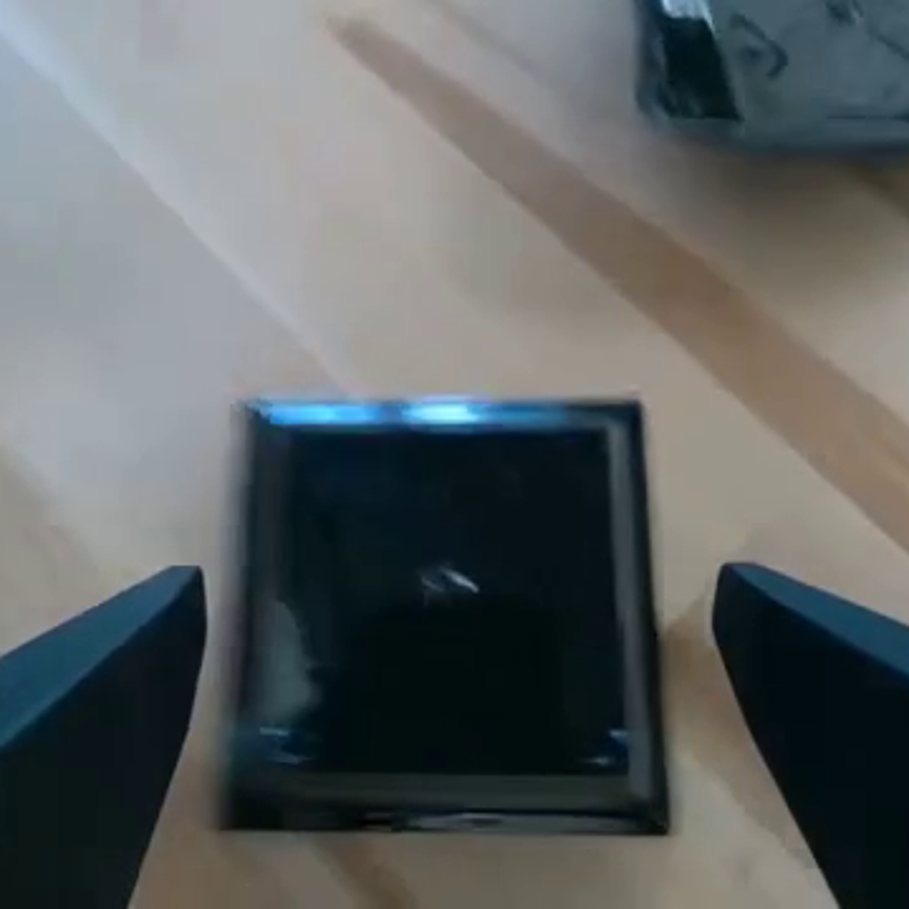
estimated width of the square plate: 57 mm
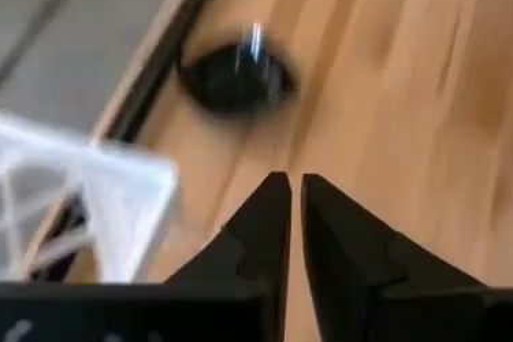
estimated width of the round plate: 77 mm
